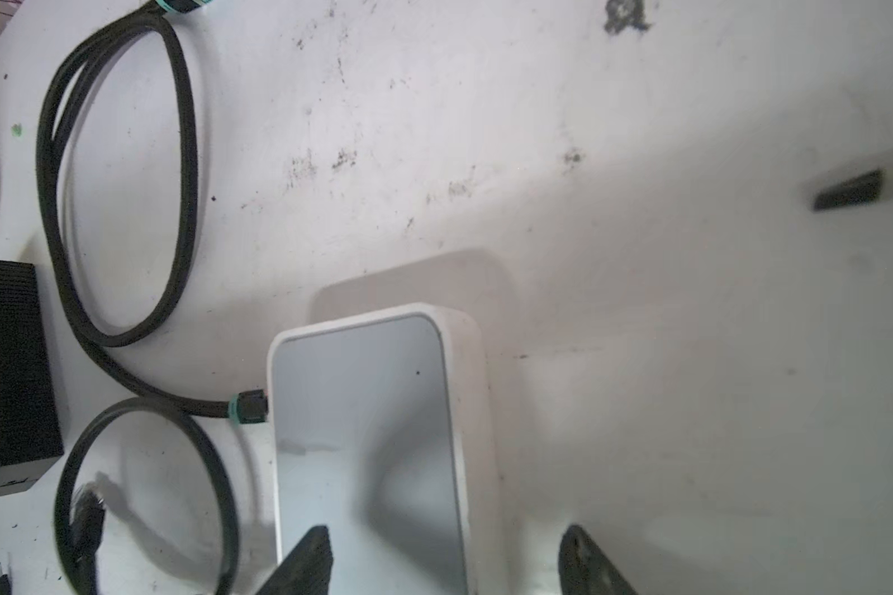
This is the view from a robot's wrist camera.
To grab the black plug at pixel (x=3, y=585), do I steer left or right? left
Up or down relative to the camera picture to get the arm pointing at the black plug at pixel (x=3, y=585)? down
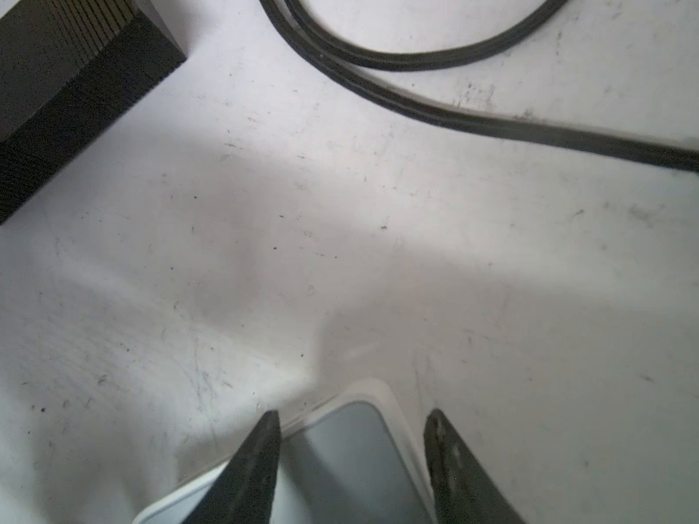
To grab the black ribbed box at pixel (x=70, y=59), do I steer left or right? left
Up or down relative to the camera picture to get the arm pointing at the black ribbed box at pixel (x=70, y=59)? up
